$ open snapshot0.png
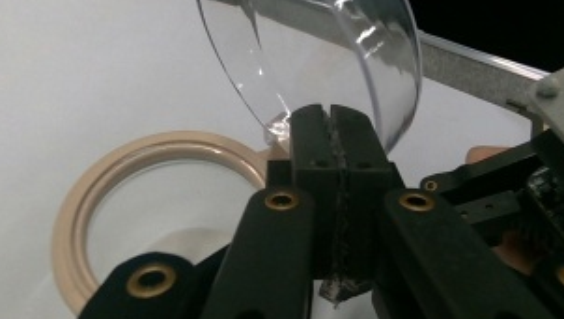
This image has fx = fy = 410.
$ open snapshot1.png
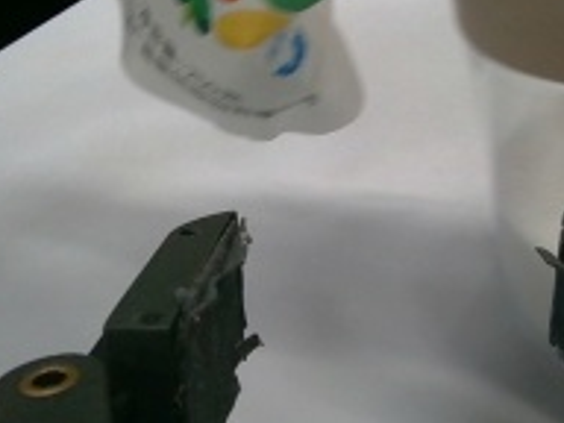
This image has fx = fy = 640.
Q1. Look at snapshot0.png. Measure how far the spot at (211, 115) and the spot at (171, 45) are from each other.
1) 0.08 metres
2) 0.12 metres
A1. 1)

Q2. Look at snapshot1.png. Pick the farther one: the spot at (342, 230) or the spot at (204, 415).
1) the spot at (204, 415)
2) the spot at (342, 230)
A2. 2)

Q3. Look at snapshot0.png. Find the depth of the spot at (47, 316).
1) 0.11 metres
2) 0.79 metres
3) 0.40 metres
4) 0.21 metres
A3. 4)

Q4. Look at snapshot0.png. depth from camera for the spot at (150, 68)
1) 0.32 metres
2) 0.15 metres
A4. 1)

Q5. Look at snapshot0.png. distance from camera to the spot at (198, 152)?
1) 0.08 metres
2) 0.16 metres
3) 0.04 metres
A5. 2)

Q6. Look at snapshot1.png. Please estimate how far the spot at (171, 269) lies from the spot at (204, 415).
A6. 0.02 metres.

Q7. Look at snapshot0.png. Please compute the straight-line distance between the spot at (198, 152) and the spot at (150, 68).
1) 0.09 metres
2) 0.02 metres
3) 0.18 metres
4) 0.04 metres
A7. 3)

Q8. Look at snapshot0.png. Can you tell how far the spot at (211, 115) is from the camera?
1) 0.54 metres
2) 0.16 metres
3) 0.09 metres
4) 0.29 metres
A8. 4)

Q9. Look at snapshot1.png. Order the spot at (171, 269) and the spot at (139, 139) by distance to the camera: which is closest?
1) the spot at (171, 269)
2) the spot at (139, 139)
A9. 1)

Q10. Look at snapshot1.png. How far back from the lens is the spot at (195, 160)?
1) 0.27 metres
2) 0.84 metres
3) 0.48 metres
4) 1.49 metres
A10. 1)

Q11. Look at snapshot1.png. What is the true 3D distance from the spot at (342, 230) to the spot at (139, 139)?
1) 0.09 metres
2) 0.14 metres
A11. 2)

